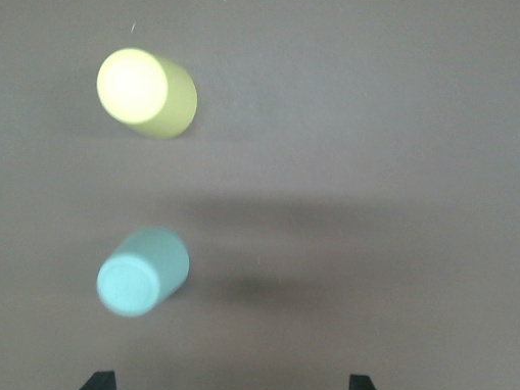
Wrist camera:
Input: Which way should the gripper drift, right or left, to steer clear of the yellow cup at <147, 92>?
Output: Right
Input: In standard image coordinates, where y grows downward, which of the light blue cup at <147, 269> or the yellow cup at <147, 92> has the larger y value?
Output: The light blue cup
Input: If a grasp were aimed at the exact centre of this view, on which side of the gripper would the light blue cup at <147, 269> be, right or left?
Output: Left
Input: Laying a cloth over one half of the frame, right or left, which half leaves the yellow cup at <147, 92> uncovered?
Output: Right
